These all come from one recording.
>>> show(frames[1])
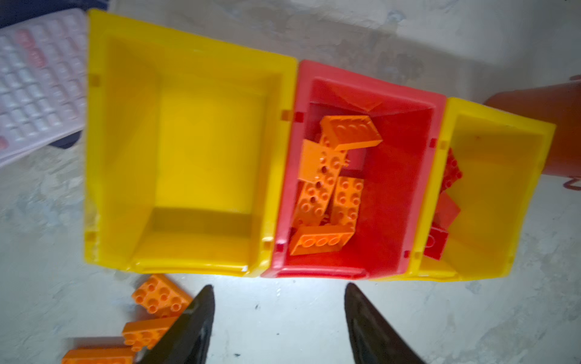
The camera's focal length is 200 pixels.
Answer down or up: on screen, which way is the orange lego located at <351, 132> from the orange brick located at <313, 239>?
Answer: up
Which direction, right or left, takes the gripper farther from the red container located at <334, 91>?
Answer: left
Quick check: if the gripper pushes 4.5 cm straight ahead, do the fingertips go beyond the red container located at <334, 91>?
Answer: no
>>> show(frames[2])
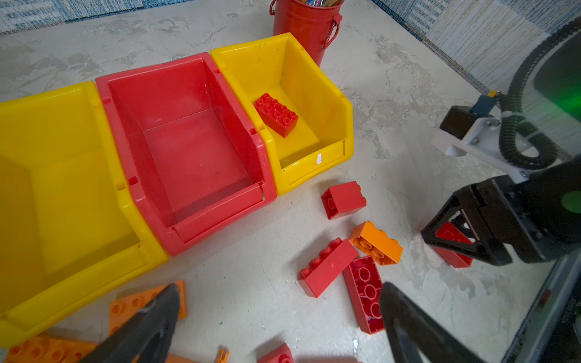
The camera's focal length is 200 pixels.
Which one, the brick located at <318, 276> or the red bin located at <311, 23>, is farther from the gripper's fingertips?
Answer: the red bin
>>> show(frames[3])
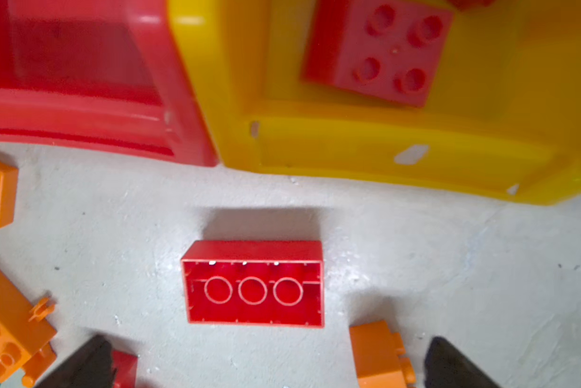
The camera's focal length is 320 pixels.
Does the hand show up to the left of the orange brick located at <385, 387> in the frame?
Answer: yes
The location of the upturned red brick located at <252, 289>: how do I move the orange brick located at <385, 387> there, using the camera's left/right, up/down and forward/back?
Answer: 5.8 cm left, 3.7 cm up, 0.9 cm forward
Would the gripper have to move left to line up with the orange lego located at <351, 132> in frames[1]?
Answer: no
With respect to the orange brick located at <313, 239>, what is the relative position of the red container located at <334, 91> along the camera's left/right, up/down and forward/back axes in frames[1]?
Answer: 0.9 cm right, 12.0 cm up, 4.2 cm back
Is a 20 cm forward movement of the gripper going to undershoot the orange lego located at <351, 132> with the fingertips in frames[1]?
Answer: no
